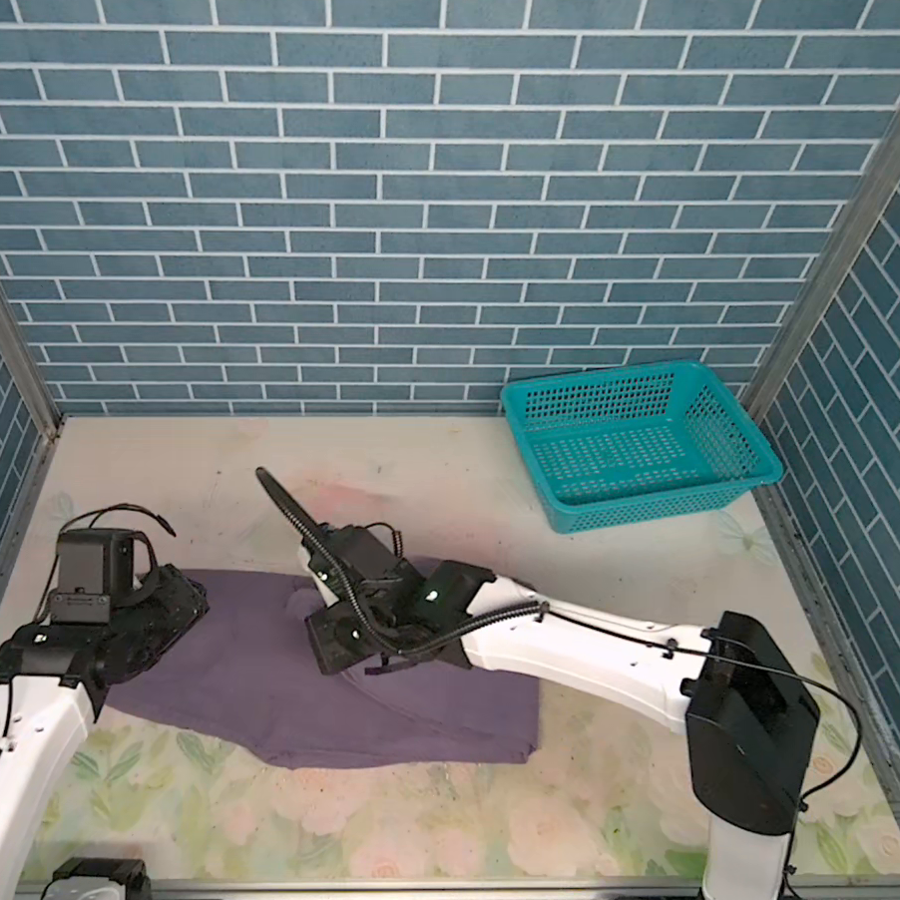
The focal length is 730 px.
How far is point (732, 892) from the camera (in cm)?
62.5
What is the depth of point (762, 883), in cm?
59.1
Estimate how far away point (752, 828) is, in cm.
50.1
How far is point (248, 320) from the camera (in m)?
1.12
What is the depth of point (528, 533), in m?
1.10
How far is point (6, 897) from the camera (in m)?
0.45
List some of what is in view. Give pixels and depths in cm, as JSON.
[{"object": "teal plastic basket", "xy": [609, 447], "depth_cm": 119.9}]
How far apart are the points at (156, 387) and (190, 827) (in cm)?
69.8
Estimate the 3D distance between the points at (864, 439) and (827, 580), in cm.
22.0
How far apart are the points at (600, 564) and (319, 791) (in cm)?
52.0
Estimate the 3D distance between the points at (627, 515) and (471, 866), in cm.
51.7
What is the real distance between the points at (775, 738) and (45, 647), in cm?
53.0
